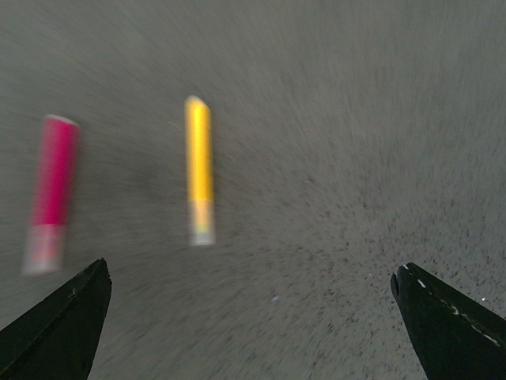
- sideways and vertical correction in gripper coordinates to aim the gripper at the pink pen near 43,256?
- Move the gripper 5.8 in left and 3.7 in down.
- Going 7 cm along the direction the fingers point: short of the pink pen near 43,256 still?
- yes
